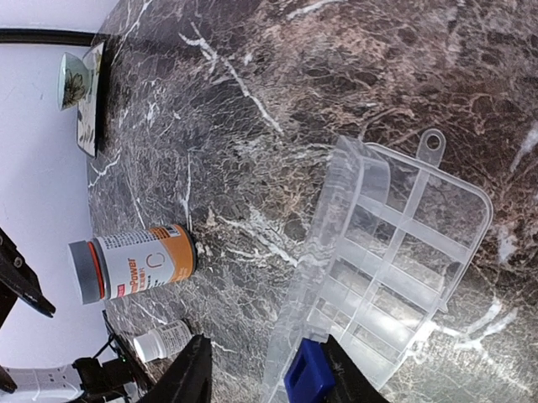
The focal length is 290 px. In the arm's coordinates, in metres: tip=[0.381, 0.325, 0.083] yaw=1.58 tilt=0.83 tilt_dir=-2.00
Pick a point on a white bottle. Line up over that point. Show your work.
White bottle: pixel (163, 342)
Where the gripper would land: (354, 288)
Gap right in the image: about -0.181 m
Gap up in the image: about -0.111 m
Image right, in the arm's axes = (cos(yaw), sin(yaw)) = (cos(1.58), sin(1.58)) = (-0.009, 1.000)
Image up, in the arm's axes = (-sin(yaw), cos(yaw)) = (-1.000, -0.009)
Move = gap right * image right + gap up * image up = -0.181 * (-0.009, 1.000) + (-0.111) * (-1.000, -0.009) = (0.113, -0.180) m
Target = tip + move = (0.381, 0.325) + (0.113, -0.180) = (0.494, 0.145) m
Length of the move = sqrt(0.113^2 + (-0.180)^2) = 0.213 m
Lined up before the move (within 0.02 m)? 0.213 >= 0.02, so no
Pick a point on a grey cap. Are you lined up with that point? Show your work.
Grey cap: pixel (81, 259)
Where the gripper would land: (354, 288)
Gap right in the image: about -0.157 m
Gap up in the image: about -0.001 m
Image right, in the arm's axes = (cos(yaw), sin(yaw)) = (cos(1.58), sin(1.58)) = (-0.009, 1.000)
Image up, in the arm's axes = (-sin(yaw), cos(yaw)) = (-1.000, -0.009)
Move = gap right * image right + gap up * image up = -0.157 * (-0.009, 1.000) + (-0.001) * (-1.000, -0.009) = (0.002, -0.157) m
Target = tip + move = (0.381, 0.325) + (0.002, -0.157) = (0.383, 0.168) m
Length of the move = sqrt(0.002^2 + (-0.157)^2) = 0.157 m
Lined up (within 0.02 m)? 0.157 >= 0.02, so no
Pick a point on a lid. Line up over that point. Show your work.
Lid: pixel (146, 346)
Where the gripper would land: (354, 288)
Gap right in the image: about -0.184 m
Gap up in the image: about -0.111 m
Image right, in the arm's axes = (cos(yaw), sin(yaw)) = (cos(1.58), sin(1.58)) = (-0.009, 1.000)
Image up, in the arm's axes = (-sin(yaw), cos(yaw)) = (-1.000, -0.009)
Move = gap right * image right + gap up * image up = -0.184 * (-0.009, 1.000) + (-0.111) * (-1.000, -0.009) = (0.113, -0.183) m
Target = tip + move = (0.381, 0.325) + (0.113, -0.183) = (0.494, 0.142) m
Length of the move = sqrt(0.113^2 + (-0.183)^2) = 0.215 m
Lined up before the move (within 0.02 m)? 0.215 >= 0.02, so no
